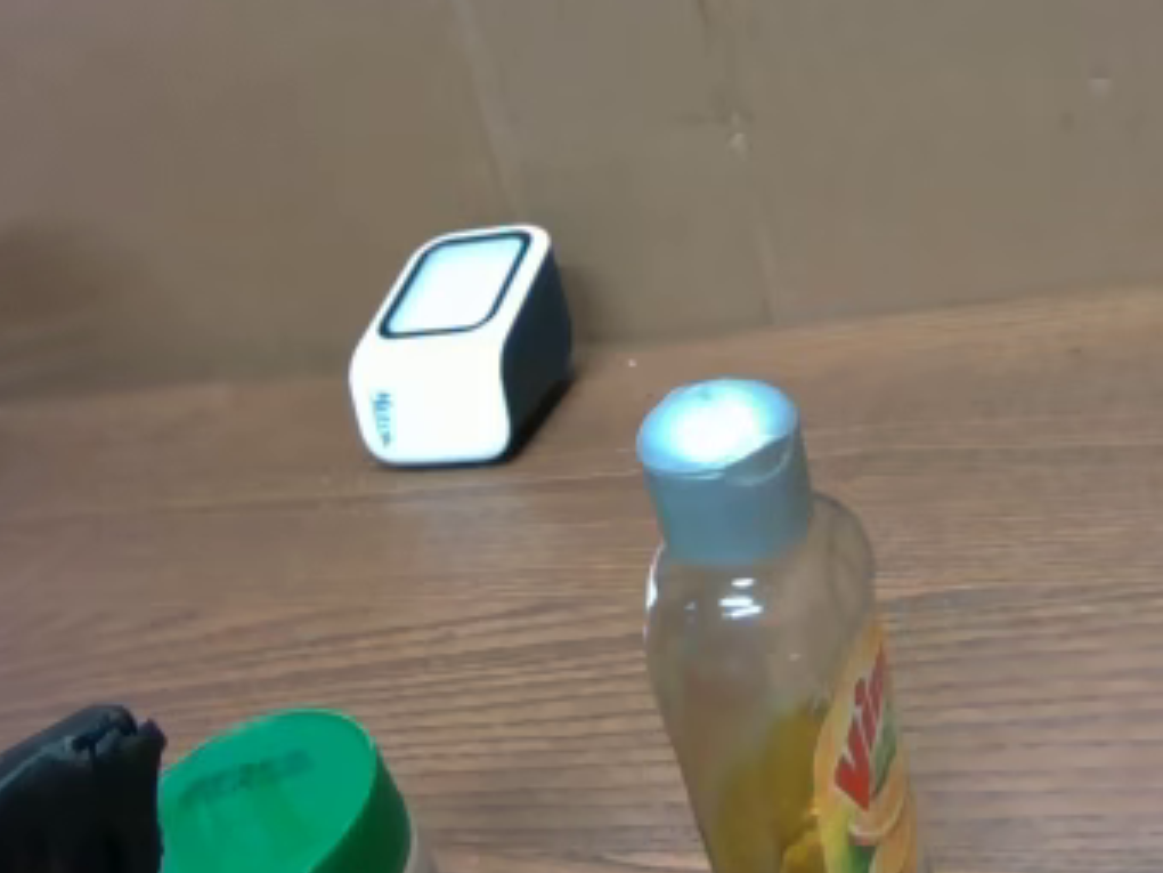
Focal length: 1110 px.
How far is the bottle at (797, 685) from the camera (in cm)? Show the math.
Physical span ~ 4.6 cm
Edge pixels: (661, 714), (886, 667)
Span in pixels = sqrt((886 - 661)**2 + (714 - 667)**2) = 230 px
Depth = focal length * physical span / span in pixels = 1110 * 4.6 / 230 = 22.2 cm
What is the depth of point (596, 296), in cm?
68.4
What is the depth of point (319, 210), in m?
0.70
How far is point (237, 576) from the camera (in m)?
0.52
